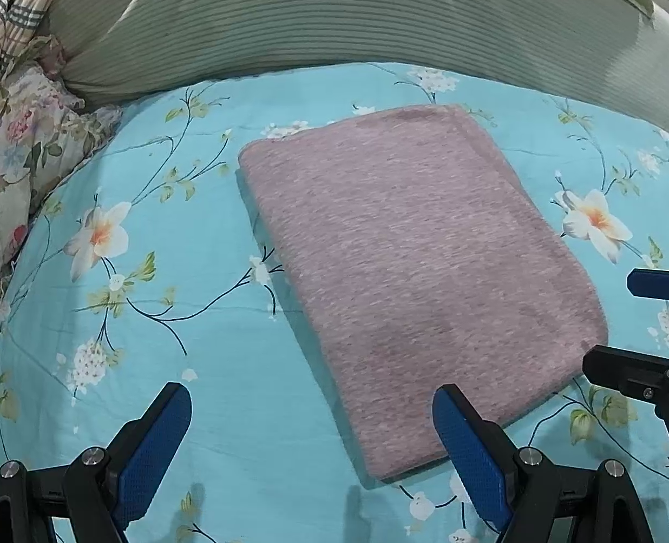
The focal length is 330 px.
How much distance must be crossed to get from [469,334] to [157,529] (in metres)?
0.248

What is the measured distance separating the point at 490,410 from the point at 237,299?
199 mm

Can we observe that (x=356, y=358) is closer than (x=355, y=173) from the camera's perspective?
Yes

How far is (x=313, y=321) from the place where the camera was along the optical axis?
0.213m

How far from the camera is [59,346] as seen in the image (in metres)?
0.227

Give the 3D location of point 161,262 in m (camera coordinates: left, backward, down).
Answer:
(0.157, -0.274, -0.010)

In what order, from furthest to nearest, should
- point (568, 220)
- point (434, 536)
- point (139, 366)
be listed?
1. point (568, 220)
2. point (139, 366)
3. point (434, 536)

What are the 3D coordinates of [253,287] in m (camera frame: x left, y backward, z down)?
(0.064, -0.260, 0.013)

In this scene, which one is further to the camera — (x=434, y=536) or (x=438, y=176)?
(x=438, y=176)

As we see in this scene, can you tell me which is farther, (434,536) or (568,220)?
(568,220)

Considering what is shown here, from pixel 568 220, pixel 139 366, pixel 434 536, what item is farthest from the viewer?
pixel 568 220

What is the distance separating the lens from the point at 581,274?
0.199 meters

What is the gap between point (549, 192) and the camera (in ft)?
1.022

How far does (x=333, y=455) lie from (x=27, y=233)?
0.463 metres

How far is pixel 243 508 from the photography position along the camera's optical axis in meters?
0.166

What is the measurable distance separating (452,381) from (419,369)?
2.2cm

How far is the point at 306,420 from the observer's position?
7.98 inches

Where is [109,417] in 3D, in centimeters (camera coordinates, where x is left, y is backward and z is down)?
(17.2, -19.6, 11.0)

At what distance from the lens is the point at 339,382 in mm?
197

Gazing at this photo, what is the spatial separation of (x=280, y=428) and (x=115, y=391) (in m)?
0.136

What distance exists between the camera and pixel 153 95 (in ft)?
1.336

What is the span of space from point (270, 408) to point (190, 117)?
0.367 metres

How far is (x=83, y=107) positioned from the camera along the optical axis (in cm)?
38.3
